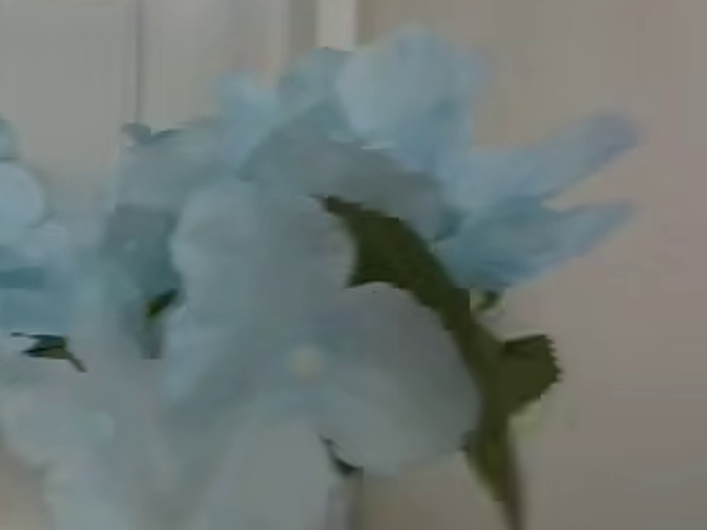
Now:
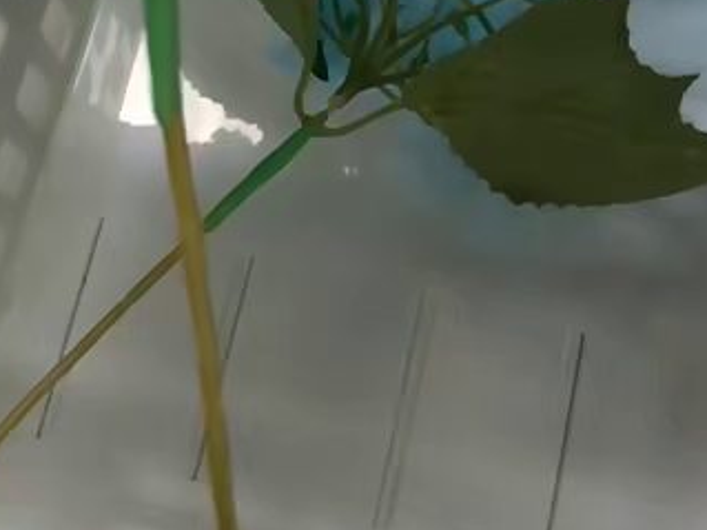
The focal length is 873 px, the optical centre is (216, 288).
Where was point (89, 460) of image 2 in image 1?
out of view
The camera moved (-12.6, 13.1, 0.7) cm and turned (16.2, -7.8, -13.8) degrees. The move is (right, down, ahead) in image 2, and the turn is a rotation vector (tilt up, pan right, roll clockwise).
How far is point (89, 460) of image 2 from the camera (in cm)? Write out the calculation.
Match in image 1: out of view, so can't triangulate
Depth by eye ≈ 26.9 cm
